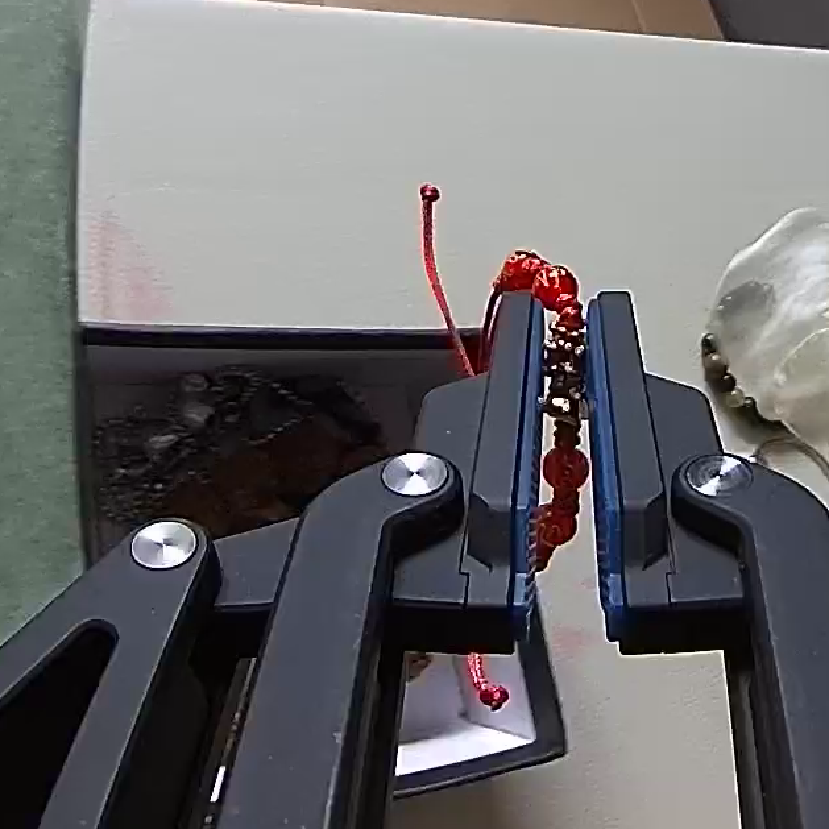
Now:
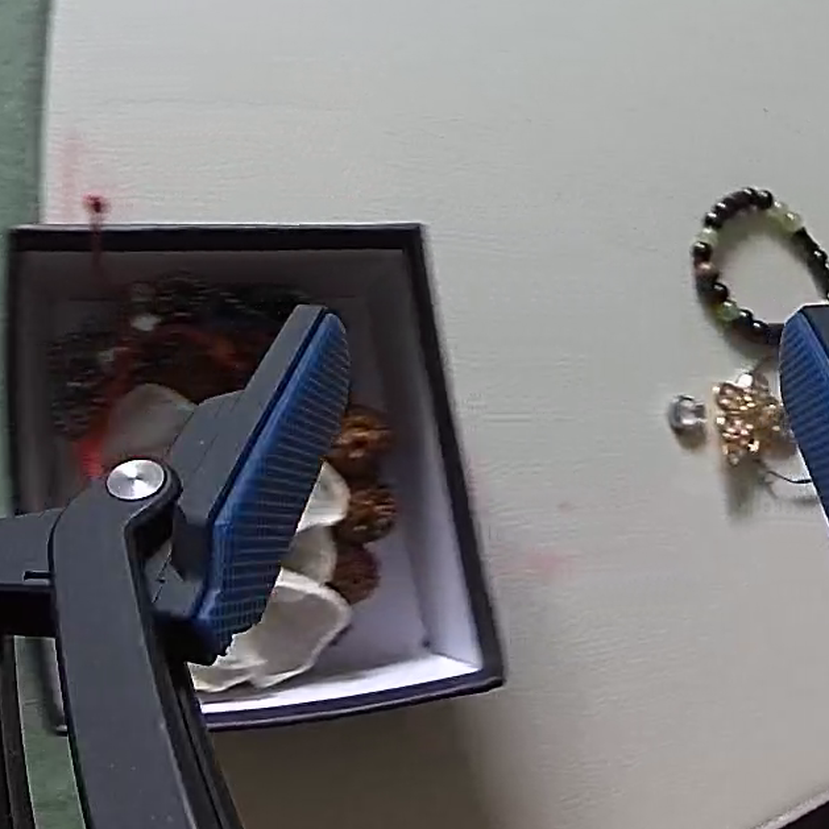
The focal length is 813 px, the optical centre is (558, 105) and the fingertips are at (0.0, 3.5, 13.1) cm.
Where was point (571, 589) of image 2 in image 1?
[599, 666]
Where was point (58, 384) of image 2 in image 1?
[104, 469]
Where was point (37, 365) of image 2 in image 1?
[87, 447]
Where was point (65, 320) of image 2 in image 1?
[109, 404]
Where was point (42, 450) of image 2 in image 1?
[94, 531]
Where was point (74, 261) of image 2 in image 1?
[135, 356]
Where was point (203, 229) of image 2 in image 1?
[263, 329]
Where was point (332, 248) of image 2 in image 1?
[382, 348]
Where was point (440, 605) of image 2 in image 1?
[481, 681]
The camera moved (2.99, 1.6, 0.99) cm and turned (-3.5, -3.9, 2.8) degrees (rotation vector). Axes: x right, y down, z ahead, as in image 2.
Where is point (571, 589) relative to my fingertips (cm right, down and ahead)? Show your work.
In image 1: (599, 666)
Lens distortion: too large to triangulate
Depth by eye ≈ 21.3 cm
Right of the camera ≈ 0.4 cm
Down from the camera ≈ 14.6 cm
Offset = (right, down, depth) - fingertips = (0.4, 14.6, 21.3) - (0.0, 3.5, 13.1) = (0.4, 11.1, 8.2) cm
Between the fingers? no
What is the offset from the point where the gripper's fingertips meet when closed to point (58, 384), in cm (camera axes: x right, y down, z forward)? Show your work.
In image 1: (104, 469)
Lens distortion: too large to triangulate
Depth by eye ≈ 15.9 cm
Right of the camera ≈ -12.0 cm
Down from the camera ≈ 6.7 cm
Offset = (right, down, depth) - fingertips = (-12.0, 6.7, 15.9) - (0.0, 3.5, 13.1) = (-12.0, 3.2, 2.8) cm
Between the fingers? no
